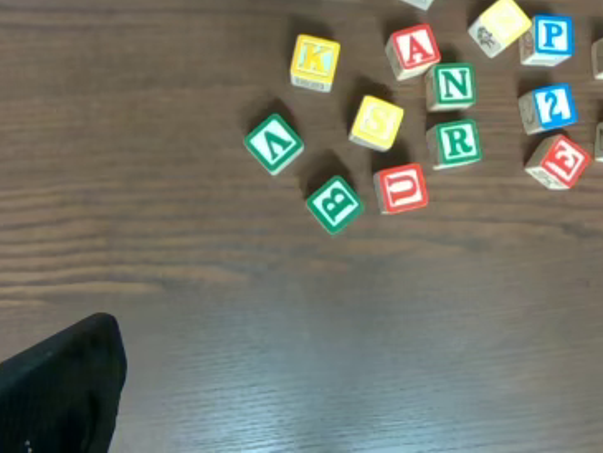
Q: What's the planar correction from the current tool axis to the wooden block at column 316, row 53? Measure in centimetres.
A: The sideways and vertical offset from the gripper's axis to the wooden block at column 316, row 53 is 4.3 cm to the left and 2.9 cm down.
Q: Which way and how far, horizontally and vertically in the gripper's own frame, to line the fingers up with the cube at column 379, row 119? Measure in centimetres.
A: Aligning the claw with the cube at column 379, row 119 in the end effector's frame takes 0.1 cm to the right and 7.1 cm down.
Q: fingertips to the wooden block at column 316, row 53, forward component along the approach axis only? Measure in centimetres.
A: That'd be 29.9 cm.
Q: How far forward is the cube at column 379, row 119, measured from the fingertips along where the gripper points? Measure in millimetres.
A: Roughly 280 mm.
